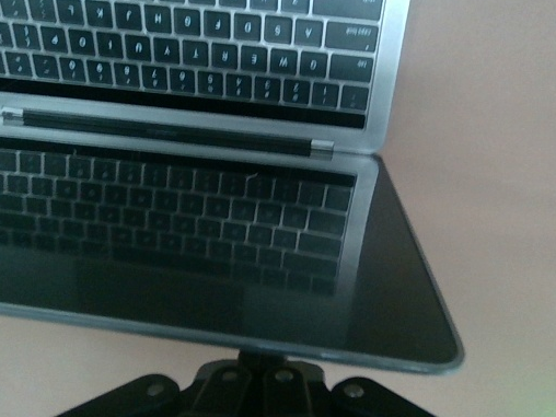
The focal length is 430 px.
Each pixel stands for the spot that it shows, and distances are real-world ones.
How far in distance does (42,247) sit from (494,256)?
11.85 inches

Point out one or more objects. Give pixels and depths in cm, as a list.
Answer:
- laptop [164,200]: 21.6 cm

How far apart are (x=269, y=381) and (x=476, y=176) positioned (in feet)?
0.777

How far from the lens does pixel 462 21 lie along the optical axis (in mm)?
247

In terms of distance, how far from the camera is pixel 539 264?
31.9 centimetres

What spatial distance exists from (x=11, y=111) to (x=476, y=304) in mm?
388

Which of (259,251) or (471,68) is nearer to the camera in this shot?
(259,251)

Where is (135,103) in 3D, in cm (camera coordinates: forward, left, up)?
(29.4, 9.8, 7.3)

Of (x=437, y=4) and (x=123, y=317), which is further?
(x=437, y=4)

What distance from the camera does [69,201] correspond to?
0.211m

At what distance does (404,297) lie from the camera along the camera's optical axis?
5.95 inches

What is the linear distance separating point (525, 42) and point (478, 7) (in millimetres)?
37

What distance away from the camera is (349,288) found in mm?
156

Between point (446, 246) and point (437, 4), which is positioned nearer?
point (437, 4)

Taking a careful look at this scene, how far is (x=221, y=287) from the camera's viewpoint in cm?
15.5

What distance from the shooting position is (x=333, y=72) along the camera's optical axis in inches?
10.41

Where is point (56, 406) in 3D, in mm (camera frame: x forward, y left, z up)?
(483, 243, -217)

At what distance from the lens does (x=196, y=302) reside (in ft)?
0.480
